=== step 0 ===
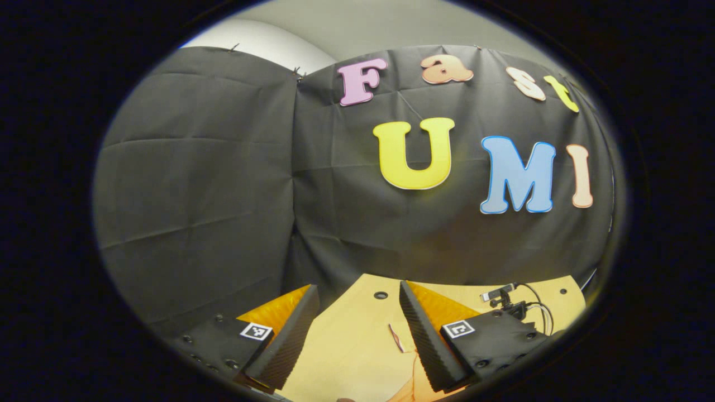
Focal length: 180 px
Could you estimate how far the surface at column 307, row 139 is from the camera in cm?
about 89.8 cm
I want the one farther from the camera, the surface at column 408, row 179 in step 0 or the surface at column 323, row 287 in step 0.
the surface at column 323, row 287 in step 0
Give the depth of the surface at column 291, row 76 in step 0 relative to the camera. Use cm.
about 85.8 cm
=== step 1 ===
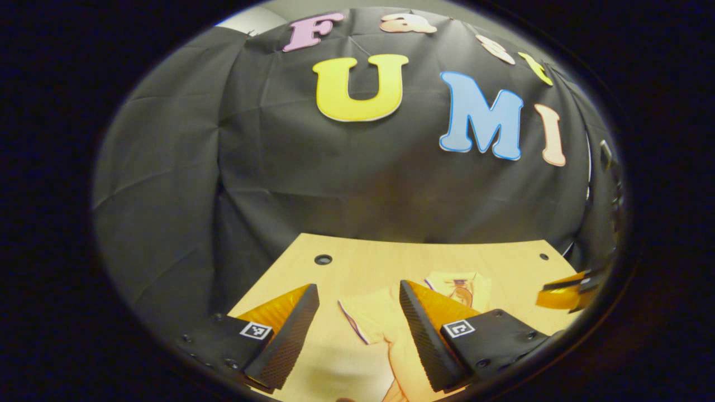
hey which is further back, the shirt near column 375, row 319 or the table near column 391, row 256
the table
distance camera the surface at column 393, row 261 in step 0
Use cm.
about 76.6 cm
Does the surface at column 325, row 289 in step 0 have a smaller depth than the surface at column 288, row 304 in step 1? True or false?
false
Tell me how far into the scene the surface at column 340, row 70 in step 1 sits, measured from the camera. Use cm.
about 45.3 cm
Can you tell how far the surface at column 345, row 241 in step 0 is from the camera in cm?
about 85.5 cm
